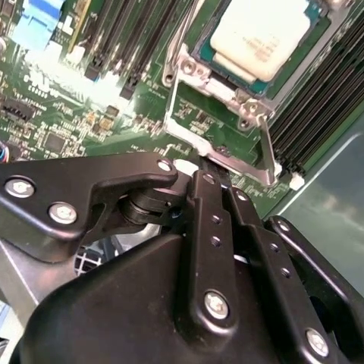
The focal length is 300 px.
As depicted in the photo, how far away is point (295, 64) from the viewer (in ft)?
0.57

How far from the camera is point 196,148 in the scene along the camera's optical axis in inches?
6.14

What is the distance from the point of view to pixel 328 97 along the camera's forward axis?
0.19 meters

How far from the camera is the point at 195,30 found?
0.16 m

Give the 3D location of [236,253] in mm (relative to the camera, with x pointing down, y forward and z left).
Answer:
(24, 102, -19)

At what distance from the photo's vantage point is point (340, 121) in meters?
0.19

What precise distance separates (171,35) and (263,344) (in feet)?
0.50

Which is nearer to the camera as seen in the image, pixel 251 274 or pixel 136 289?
pixel 136 289

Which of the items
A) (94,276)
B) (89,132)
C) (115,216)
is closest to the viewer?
(94,276)

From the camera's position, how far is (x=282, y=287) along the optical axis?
0.252 feet

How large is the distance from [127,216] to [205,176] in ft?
0.12

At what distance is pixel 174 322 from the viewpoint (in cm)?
6.3

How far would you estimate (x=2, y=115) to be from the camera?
18.4 cm

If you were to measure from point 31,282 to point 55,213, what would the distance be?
15mm

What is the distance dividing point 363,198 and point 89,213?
159 millimetres

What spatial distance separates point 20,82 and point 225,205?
0.14m

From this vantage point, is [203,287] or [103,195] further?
[103,195]

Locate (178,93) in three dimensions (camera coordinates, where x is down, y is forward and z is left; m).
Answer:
(-0.054, 0.183, 0.002)

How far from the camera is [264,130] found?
0.626ft

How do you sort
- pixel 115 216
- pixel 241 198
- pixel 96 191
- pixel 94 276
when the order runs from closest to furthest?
pixel 94 276, pixel 96 191, pixel 115 216, pixel 241 198

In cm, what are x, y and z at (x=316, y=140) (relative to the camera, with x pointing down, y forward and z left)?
(-2.8, 19.8, -8.9)

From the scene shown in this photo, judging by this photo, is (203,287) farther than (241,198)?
No

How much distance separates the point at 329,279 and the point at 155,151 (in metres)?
0.13
